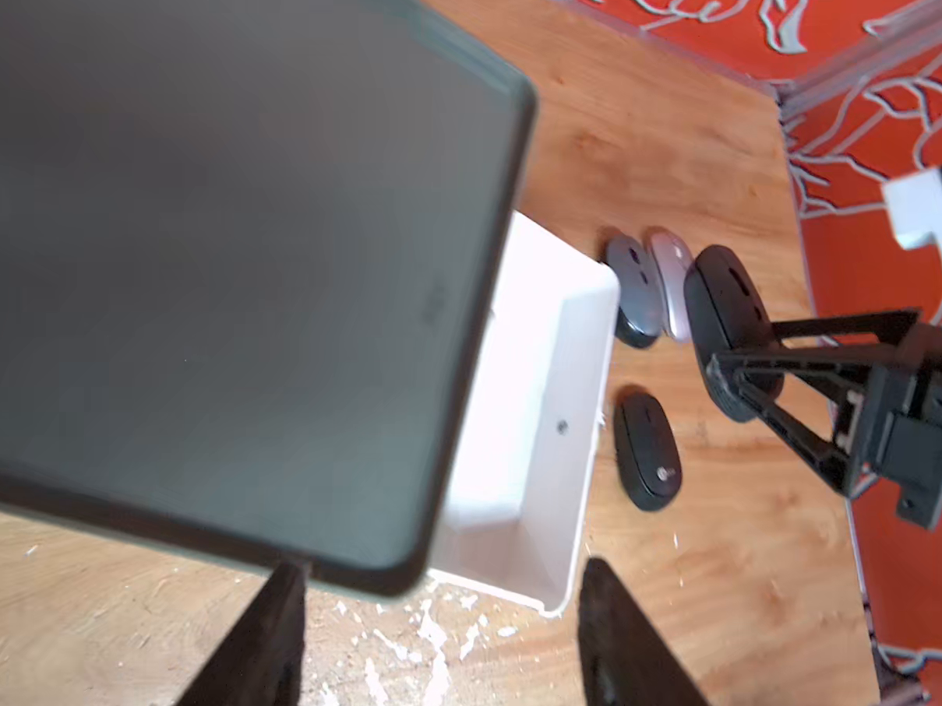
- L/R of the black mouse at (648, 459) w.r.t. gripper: right
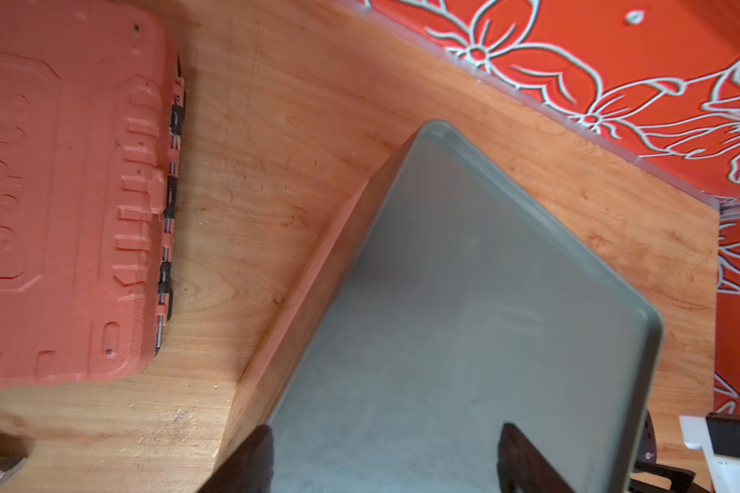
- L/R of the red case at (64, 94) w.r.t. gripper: left
